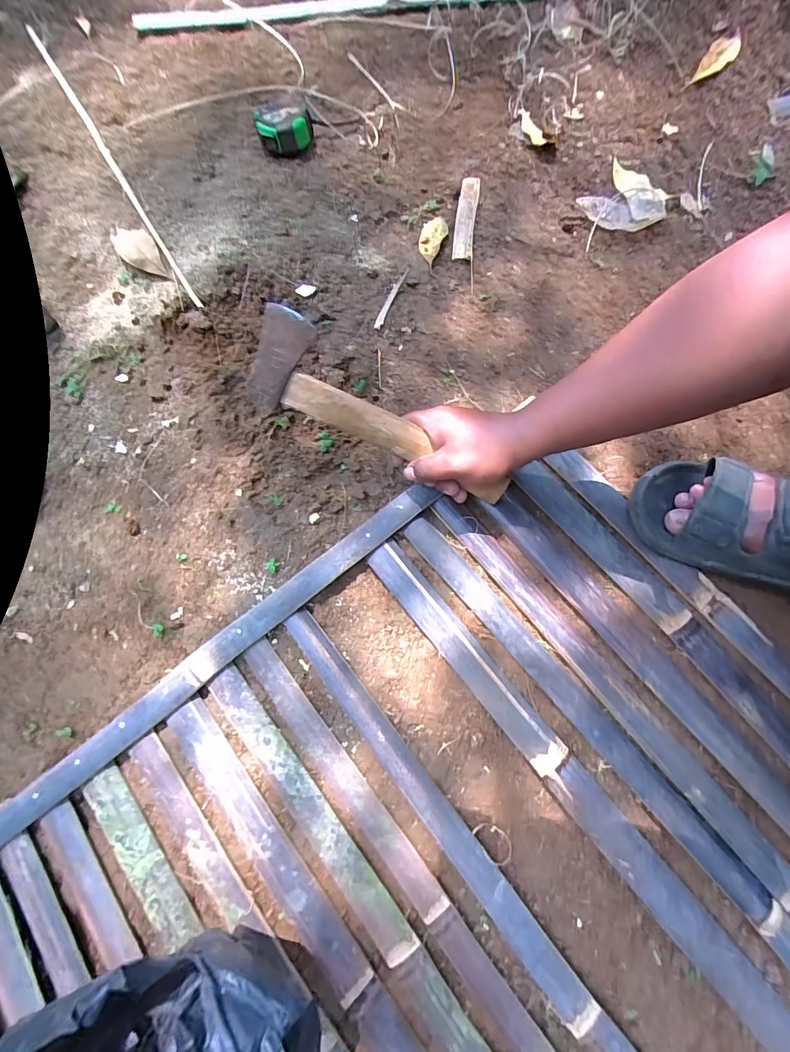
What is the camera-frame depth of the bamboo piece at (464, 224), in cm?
59.7
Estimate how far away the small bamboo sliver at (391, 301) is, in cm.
56.2
